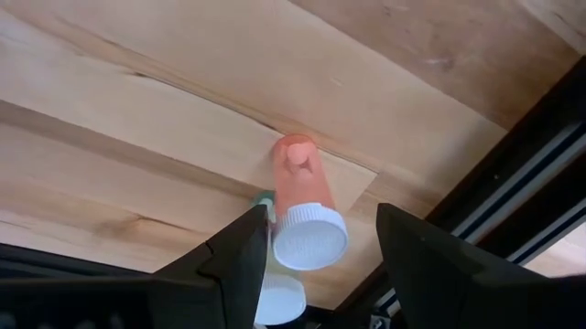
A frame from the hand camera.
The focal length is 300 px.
Operator: Where does the pink medicine bottle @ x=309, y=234 sit relative to the end effector, in its frame, along all three axes?
Robot: 0.7 centimetres to the left, 0.2 centimetres down and 1.0 centimetres back
